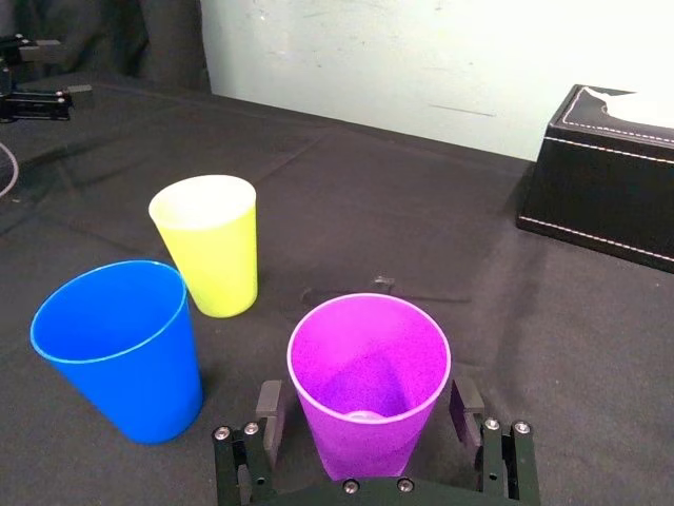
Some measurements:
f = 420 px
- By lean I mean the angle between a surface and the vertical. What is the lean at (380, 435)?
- Approximately 6°
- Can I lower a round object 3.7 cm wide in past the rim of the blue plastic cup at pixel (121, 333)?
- Yes
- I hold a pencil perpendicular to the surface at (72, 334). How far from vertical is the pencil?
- Approximately 86°
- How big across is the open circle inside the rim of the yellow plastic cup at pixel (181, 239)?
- Approximately 5.9 cm
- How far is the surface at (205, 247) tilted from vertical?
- Approximately 7°
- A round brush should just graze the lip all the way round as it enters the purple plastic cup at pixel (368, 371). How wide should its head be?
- Approximately 6.0 cm
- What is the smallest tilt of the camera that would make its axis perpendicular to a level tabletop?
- Approximately 52°
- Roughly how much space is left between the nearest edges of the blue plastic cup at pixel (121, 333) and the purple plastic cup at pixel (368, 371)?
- Approximately 5.0 cm
